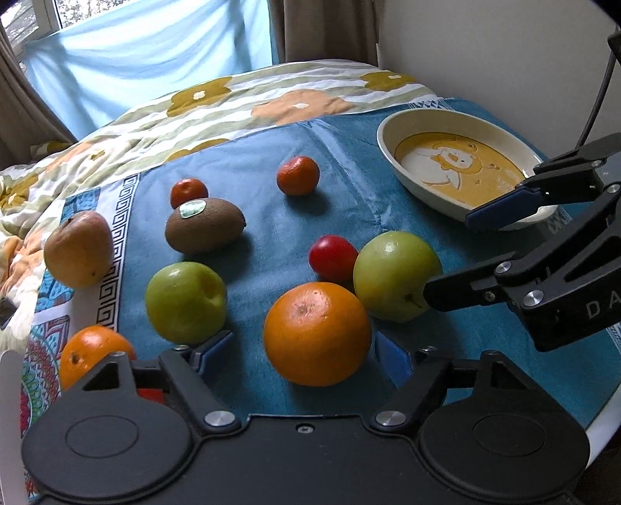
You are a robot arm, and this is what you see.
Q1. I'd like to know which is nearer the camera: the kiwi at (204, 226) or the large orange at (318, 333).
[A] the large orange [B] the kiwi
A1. [A] the large orange

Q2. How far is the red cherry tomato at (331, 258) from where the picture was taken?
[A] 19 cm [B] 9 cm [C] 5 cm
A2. [A] 19 cm

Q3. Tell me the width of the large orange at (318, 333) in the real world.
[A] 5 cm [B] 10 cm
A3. [A] 5 cm

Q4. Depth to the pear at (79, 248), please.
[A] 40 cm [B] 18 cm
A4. [B] 18 cm

